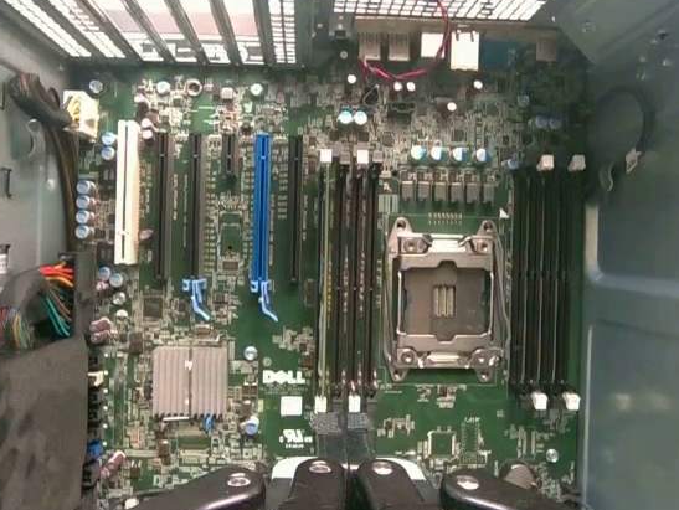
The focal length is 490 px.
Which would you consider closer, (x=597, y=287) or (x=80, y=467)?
(x=80, y=467)

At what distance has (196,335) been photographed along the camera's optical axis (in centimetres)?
30.4

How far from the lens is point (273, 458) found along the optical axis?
1.018ft

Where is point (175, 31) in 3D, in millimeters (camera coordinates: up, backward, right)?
(120, -255, -88)

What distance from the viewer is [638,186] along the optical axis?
0.279m

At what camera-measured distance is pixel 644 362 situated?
0.270 m

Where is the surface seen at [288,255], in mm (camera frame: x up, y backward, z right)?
(0, -308, -32)

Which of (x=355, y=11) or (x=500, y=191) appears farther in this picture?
(x=500, y=191)

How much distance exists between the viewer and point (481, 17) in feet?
0.911

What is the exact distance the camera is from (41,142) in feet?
0.859

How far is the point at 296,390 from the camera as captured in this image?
311mm

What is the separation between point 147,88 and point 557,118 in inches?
10.42

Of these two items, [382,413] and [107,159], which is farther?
[382,413]

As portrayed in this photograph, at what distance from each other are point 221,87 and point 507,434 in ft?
0.949

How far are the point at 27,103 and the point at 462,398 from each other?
301 mm

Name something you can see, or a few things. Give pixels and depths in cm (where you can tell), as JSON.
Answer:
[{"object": "white latches", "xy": [320, 405]}, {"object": "motherboard", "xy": [417, 421], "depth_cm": 31.8}]

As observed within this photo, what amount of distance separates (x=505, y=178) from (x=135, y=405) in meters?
0.277

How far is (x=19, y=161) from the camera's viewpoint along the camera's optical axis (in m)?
0.248
